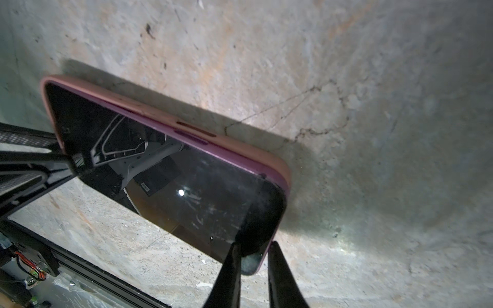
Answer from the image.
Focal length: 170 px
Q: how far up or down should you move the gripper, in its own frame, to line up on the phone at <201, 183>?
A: Up by 33 millimeters.
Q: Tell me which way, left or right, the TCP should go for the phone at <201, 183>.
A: Left.
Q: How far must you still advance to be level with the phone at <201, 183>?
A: Around 13 millimeters.
